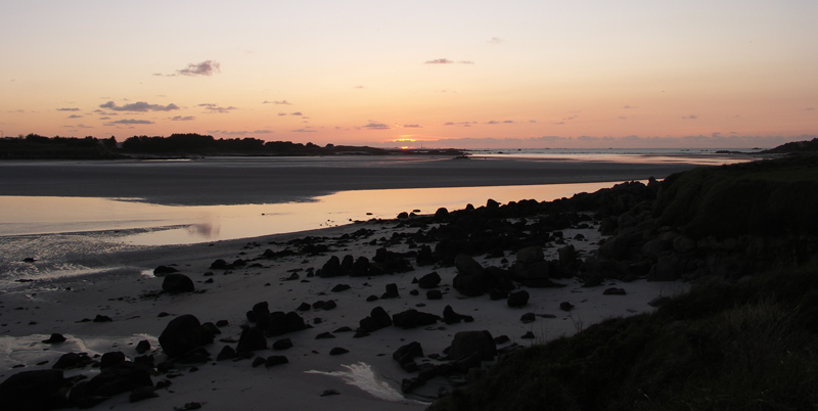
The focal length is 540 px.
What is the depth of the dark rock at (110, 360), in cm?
661.7
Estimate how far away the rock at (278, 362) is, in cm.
652.1
